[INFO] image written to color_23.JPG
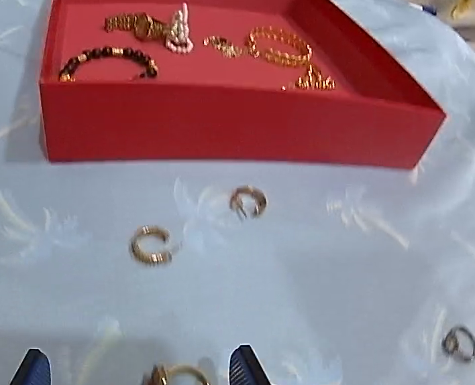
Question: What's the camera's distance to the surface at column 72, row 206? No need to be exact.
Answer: about 7 inches

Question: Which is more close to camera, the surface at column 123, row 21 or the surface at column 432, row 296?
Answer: the surface at column 432, row 296

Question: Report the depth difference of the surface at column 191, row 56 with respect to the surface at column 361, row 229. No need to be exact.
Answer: about 4 inches

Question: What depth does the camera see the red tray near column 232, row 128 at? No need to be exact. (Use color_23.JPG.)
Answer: about 8 inches

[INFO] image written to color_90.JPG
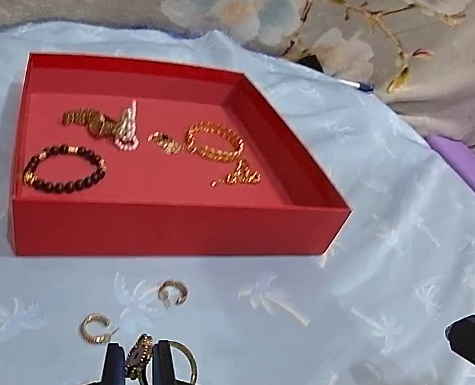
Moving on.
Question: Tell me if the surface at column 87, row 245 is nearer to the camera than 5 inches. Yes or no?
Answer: no

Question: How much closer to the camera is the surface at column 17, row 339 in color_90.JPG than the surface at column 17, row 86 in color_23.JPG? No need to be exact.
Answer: 2 inches

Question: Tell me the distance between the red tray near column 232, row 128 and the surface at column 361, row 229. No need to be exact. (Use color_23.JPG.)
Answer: about 3 inches

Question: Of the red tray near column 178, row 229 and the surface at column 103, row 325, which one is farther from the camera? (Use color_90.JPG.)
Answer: the red tray near column 178, row 229

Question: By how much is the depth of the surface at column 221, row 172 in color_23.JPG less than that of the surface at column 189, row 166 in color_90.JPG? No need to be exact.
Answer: 6 inches

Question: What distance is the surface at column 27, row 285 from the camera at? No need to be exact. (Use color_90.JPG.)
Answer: about 9 inches

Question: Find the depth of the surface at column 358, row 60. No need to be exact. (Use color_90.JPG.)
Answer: about 27 inches

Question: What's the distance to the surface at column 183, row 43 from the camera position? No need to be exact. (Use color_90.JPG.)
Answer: about 22 inches

